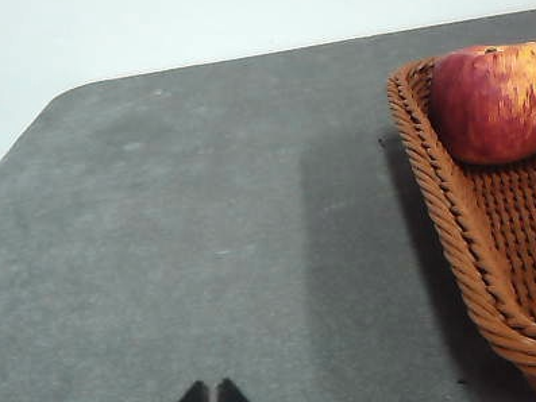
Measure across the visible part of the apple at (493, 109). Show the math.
Physical size ≈ 6.6 cm
Edges: (489, 46), (498, 162)
Apparent size = √((498 - 489)² + (162 - 46)²) = 116 px
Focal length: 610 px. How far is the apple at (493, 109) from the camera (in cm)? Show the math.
Depth = focal length × physical size / apparent size = 610 × 6.6 / 116 = 34.7 cm
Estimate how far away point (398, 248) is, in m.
0.347
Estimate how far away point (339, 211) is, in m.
0.392
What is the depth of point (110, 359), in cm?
31.6
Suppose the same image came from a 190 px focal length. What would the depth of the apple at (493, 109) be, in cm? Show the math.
Depth = focal length × physical size / apparent size = 190 × 6.6 / 116 = 10.8 cm
